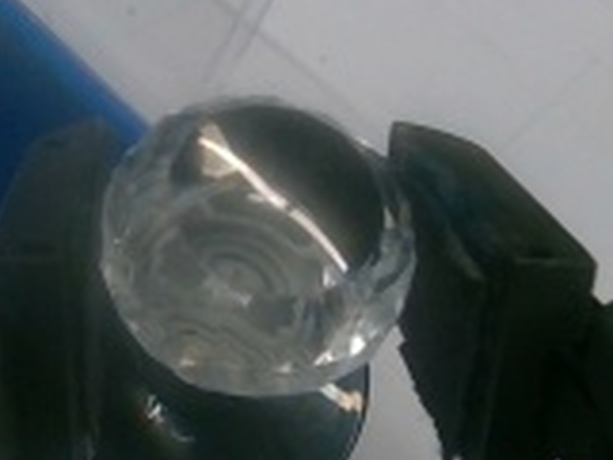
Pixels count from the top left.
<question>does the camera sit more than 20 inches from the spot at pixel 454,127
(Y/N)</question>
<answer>N</answer>
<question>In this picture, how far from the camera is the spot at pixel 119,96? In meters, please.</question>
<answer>0.253 meters</answer>
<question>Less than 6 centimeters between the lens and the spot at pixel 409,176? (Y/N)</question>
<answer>N</answer>
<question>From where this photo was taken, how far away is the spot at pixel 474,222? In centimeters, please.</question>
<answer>8.6 centimeters</answer>
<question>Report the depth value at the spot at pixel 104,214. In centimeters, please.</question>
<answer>8.9 centimeters</answer>
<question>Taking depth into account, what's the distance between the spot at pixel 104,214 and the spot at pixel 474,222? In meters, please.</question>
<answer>0.039 meters</answer>
